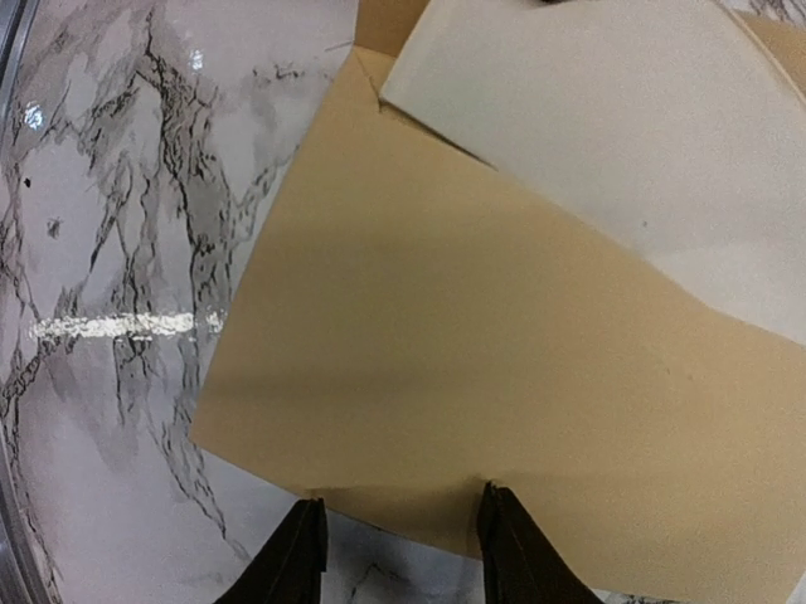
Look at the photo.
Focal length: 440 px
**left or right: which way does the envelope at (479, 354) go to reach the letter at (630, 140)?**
right

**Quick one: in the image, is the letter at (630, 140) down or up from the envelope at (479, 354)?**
up

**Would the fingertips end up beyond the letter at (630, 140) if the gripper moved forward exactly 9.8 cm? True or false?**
true

